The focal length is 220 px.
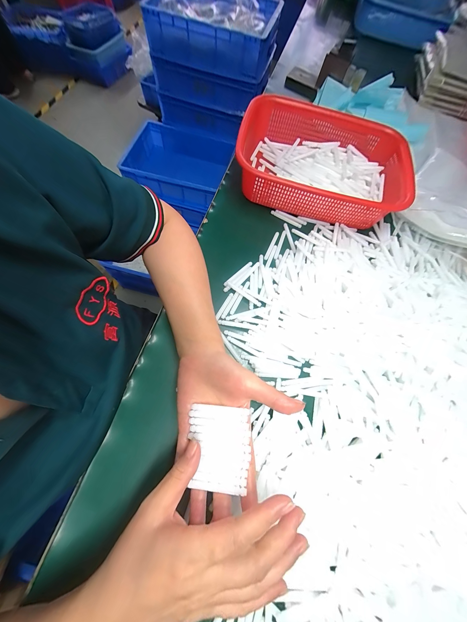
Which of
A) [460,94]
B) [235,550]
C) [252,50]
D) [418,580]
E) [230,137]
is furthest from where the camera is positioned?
[230,137]

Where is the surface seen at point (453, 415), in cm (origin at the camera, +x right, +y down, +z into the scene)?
(26.5, 12.6, 26.9)

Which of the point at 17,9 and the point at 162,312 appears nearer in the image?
the point at 162,312

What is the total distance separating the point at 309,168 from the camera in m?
0.396

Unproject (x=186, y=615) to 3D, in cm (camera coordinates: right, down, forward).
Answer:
(-3.2, 20.6, 15.2)

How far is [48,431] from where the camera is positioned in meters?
0.193

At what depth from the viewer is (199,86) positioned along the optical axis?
759 millimetres

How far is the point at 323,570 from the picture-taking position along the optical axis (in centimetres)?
21.9

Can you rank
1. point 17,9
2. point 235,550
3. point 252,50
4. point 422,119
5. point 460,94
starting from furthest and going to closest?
point 17,9 > point 252,50 > point 460,94 > point 422,119 > point 235,550

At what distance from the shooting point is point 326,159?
1.342ft

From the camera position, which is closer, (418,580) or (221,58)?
(418,580)

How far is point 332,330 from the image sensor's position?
30.5cm

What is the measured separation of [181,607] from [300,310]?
11.40 inches

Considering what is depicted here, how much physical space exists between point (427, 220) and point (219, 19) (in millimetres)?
814

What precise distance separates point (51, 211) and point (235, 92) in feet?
2.879

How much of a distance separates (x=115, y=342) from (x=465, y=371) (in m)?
0.422

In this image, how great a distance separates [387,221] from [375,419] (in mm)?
344

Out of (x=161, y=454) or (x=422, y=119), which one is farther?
(x=422, y=119)

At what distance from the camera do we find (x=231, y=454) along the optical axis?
0.204m

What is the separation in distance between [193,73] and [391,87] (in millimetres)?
607

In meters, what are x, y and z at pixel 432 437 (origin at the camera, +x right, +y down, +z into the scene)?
(0.234, 0.149, 0.263)

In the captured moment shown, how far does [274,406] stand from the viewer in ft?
0.664

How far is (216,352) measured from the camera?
9.23 inches
